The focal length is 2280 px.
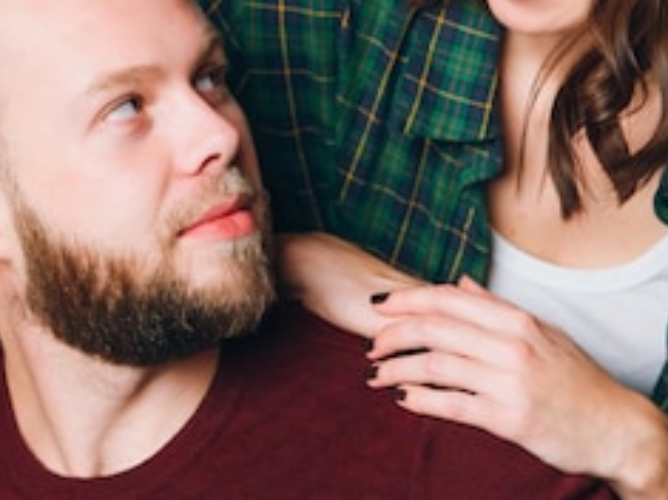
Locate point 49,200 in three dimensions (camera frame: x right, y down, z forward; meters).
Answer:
(-0.19, -0.03, 1.52)

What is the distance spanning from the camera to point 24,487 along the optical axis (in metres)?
1.55

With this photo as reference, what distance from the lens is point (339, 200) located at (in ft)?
6.22

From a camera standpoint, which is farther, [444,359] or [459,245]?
[459,245]

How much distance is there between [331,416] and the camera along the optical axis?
154 cm

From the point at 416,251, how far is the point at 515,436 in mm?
402

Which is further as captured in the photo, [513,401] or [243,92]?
[243,92]

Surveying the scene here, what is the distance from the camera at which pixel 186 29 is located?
5.09 feet

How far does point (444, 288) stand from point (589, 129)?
277mm

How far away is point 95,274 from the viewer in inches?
59.5

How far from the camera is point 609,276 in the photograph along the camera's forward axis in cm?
182

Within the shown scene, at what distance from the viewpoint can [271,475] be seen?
152 cm

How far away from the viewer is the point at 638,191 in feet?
5.94

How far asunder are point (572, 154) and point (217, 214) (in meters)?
0.40

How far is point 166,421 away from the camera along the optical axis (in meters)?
1.57

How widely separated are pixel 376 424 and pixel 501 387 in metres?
0.09

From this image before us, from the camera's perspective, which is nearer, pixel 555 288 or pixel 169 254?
pixel 169 254

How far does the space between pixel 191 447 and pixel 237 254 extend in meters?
0.14

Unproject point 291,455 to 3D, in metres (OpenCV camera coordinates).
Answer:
(-0.03, 0.14, 1.52)

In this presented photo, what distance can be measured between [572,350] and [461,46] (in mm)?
362

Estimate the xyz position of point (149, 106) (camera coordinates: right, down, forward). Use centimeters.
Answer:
(-12, -10, 152)
